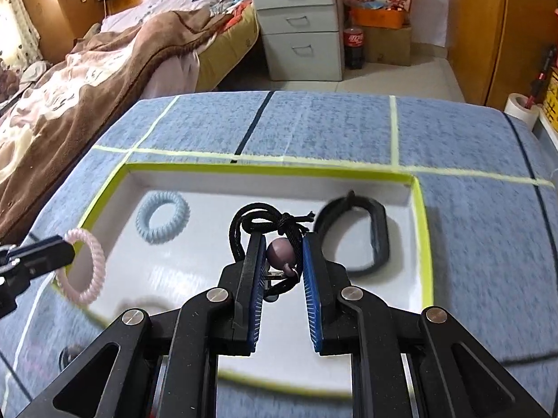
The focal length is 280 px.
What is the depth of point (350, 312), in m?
0.069
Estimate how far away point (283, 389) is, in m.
0.108
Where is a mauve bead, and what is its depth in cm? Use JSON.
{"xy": [279, 252], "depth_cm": 11.4}
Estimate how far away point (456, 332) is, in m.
0.053
